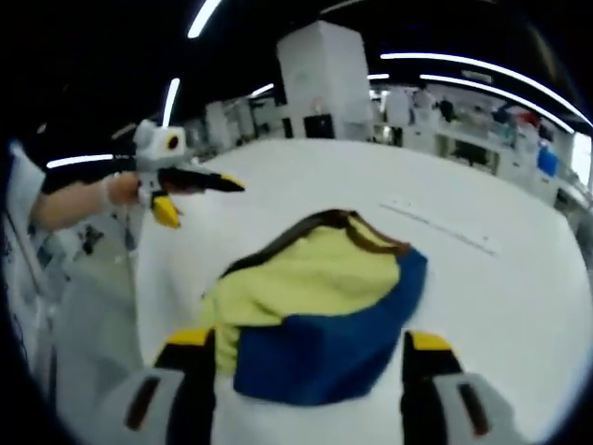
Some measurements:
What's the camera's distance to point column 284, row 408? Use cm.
Maybe 13.3 centimetres.
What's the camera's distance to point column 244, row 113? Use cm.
Maybe 505.8 centimetres.
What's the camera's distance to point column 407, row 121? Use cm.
Maybe 181.5 centimetres.
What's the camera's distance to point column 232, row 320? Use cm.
Maybe 18.0 centimetres.
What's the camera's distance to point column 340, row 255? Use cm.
Maybe 30.1 centimetres.
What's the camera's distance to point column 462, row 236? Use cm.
Maybe 28.5 centimetres.
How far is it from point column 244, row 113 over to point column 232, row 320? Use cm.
Straight line: 610.7 centimetres.
